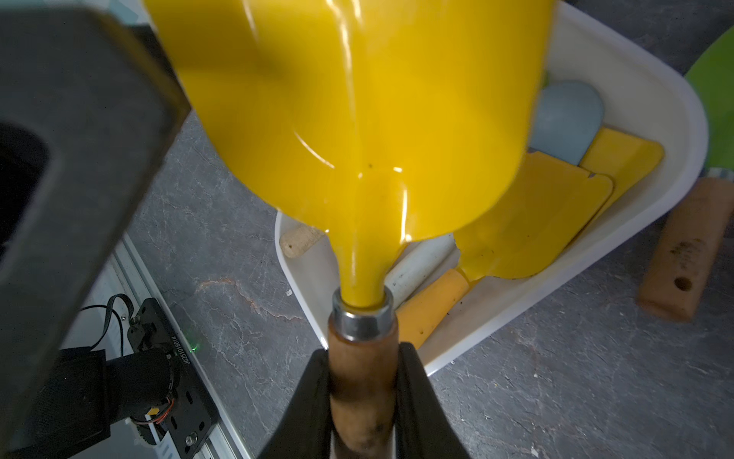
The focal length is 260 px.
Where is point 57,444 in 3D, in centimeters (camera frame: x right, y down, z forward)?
(-25.6, 17.5, 21.7)

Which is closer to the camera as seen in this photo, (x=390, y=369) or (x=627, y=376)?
(x=390, y=369)

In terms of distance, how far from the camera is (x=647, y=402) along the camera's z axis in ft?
0.536

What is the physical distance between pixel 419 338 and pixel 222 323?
270 mm

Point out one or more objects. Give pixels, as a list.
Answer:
- yellow shovel (358, 118)

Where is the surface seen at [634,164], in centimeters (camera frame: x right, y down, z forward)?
(15.6, -3.1, 14.6)

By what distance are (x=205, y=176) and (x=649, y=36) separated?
0.474 m

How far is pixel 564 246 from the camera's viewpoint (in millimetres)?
158

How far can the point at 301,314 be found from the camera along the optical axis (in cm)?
27.5

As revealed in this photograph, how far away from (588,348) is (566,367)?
2.0 cm

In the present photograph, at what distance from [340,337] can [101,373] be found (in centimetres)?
33.3

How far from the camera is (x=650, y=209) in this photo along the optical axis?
0.419 feet

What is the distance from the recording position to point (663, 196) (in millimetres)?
126

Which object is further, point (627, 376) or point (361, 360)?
point (627, 376)

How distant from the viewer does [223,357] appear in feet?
1.030

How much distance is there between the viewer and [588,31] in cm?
14.8

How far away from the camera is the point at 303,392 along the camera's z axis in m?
0.071

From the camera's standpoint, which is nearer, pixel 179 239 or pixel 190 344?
pixel 190 344
